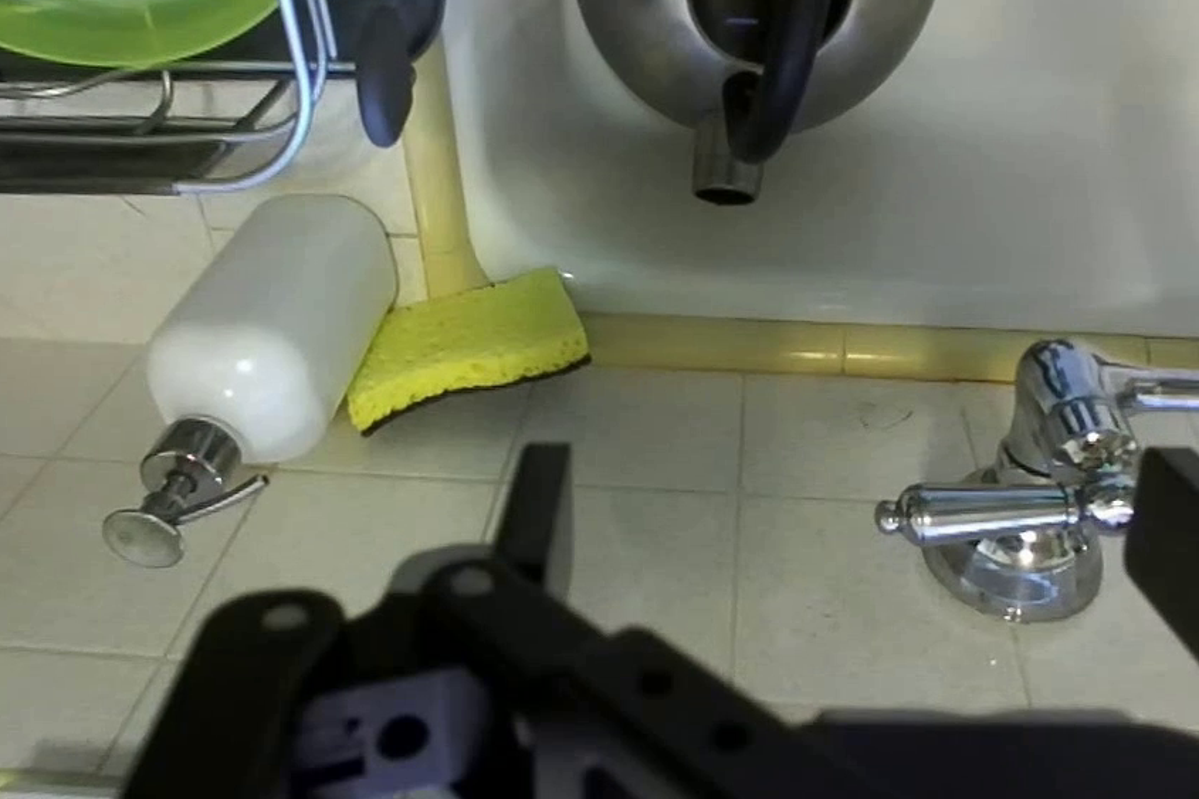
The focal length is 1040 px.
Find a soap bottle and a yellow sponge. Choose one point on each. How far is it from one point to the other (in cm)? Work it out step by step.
Soap bottle: pixel (254, 354), depth ≈ 41.1 cm
Yellow sponge: pixel (494, 337), depth ≈ 49.4 cm
Offset in the image plane ≈ 8.3 cm
Depth offset = 49.4 - 41.1 = 8.3 cm
Distance = √(offset in the image plane² + depth offset²) = √(8.3² + 8.3²) = 11.7 cm
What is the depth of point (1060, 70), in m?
0.601
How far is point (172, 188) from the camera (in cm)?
41.7
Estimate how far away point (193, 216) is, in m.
0.514
